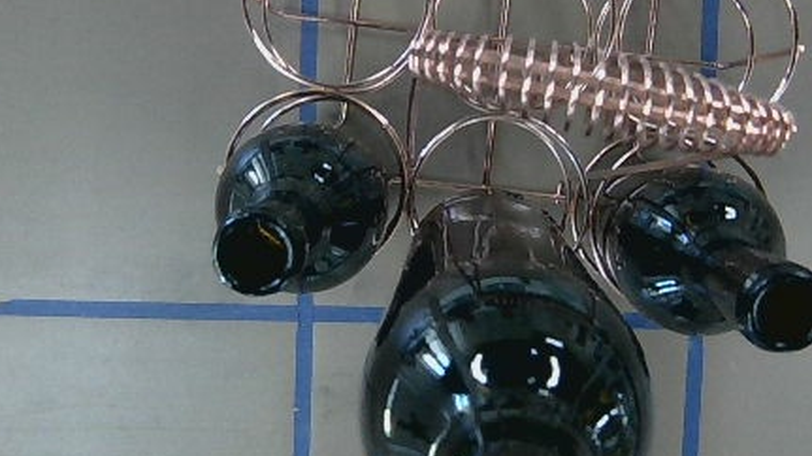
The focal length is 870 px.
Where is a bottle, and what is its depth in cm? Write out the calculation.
Position in the image: (308, 176)
Edges: (215, 209), (385, 209)
Span in the image = 385 - 215 = 170 px
Actual span ~ 6.8 cm
Depth = focal length * actual span / span in the image = 870 * 6.8 / 170 = 34.8 cm
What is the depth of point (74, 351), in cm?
52.1
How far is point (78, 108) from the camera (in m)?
0.510
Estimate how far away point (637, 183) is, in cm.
39.2
